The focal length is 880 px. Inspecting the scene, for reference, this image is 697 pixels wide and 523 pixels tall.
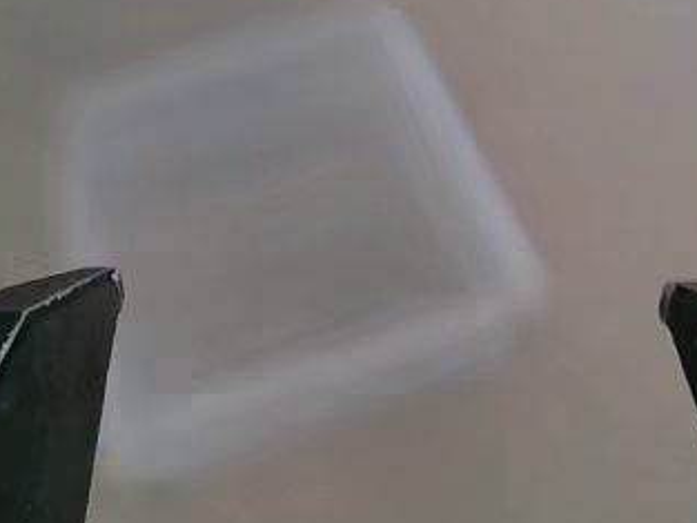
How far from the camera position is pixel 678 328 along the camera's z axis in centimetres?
10.3

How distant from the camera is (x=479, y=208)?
0.761ft

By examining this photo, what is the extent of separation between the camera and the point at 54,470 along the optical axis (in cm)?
7.9

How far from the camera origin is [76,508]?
0.086 m
